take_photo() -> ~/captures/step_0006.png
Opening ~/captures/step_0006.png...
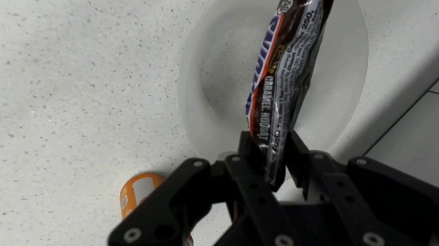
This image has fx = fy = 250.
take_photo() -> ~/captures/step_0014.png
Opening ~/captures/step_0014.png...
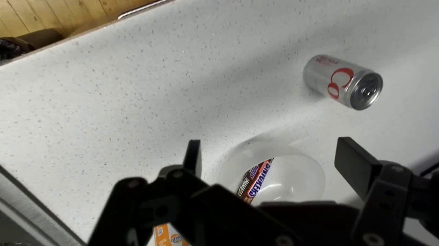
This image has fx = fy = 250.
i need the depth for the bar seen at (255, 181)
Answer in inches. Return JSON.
{"answer_in": 18.6}
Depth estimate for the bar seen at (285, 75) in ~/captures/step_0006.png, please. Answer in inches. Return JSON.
{"answer_in": 5.5}
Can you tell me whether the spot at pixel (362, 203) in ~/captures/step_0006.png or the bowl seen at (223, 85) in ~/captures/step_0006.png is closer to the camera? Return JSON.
{"answer": "spot at pixel (362, 203) in ~/captures/step_0006.png"}
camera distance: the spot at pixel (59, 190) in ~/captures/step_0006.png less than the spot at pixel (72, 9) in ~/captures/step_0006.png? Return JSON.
{"answer": false}
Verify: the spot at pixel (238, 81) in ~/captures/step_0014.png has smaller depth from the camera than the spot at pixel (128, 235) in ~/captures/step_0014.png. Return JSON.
{"answer": false}
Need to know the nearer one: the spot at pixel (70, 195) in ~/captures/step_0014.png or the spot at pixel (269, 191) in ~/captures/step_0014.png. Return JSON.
{"answer": "spot at pixel (70, 195) in ~/captures/step_0014.png"}
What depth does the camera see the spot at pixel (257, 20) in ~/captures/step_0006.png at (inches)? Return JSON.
{"answer_in": 10.9}
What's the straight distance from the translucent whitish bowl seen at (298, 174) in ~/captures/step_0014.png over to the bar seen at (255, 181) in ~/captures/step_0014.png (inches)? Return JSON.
{"answer_in": 3.5}
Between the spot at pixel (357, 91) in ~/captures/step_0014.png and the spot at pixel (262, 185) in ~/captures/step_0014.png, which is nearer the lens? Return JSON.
{"answer": "spot at pixel (357, 91) in ~/captures/step_0014.png"}
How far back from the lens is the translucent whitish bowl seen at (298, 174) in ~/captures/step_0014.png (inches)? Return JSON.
{"answer_in": 19.3}
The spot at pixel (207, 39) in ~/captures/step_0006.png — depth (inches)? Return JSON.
{"answer_in": 10.4}
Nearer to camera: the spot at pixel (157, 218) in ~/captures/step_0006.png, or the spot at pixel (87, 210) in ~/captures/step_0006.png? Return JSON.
{"answer": "spot at pixel (157, 218) in ~/captures/step_0006.png"}
